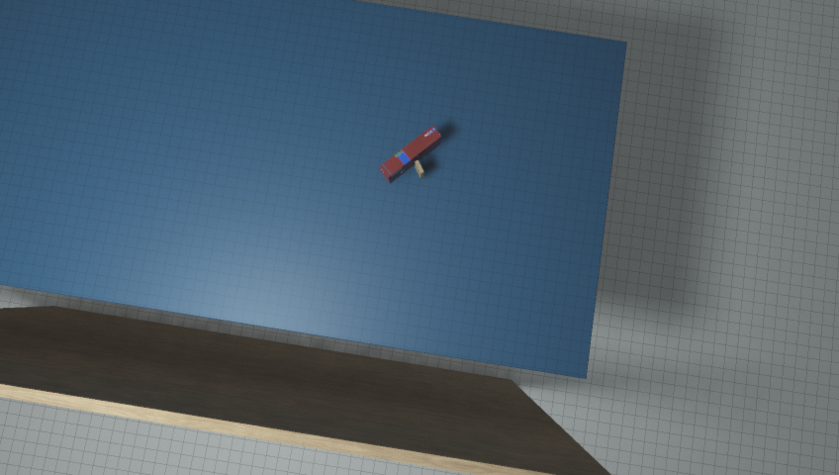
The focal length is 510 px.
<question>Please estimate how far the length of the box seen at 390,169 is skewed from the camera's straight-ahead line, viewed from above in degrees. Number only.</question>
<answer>49</answer>
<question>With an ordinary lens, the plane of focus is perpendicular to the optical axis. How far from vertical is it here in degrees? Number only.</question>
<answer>84</answer>
